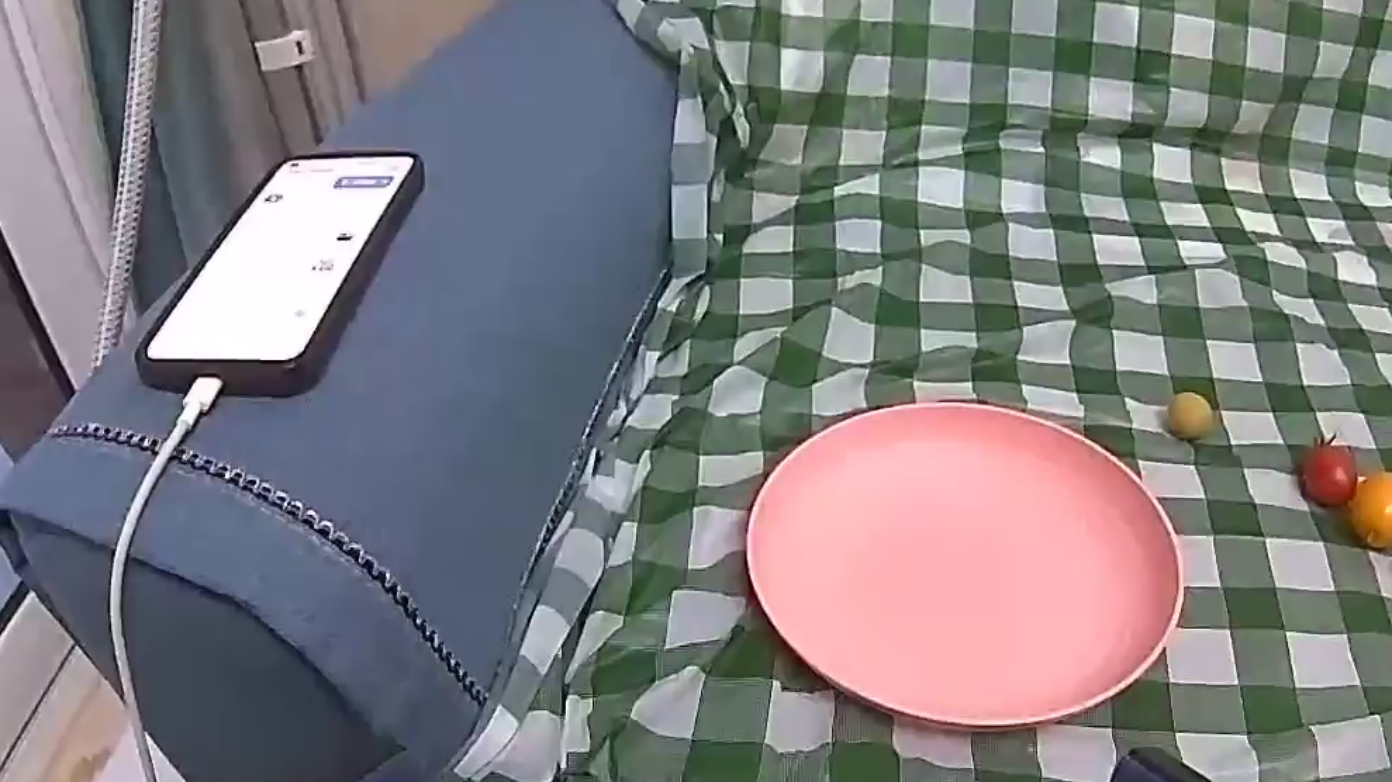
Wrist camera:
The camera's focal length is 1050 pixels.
Relative to the pink plate seen at 969,567, is steering to the right a move away from or toward it? Answer in JSON. Answer: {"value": "toward"}
Seen through the front of a slide of this image, which side holds the phone, left or right? Answer in JSON. Answer: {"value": "left"}
Which vertical line of a 3x3 composition grid lies farther from the pink plate seen at 969,567: right or left? Answer in JSON. Answer: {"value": "left"}
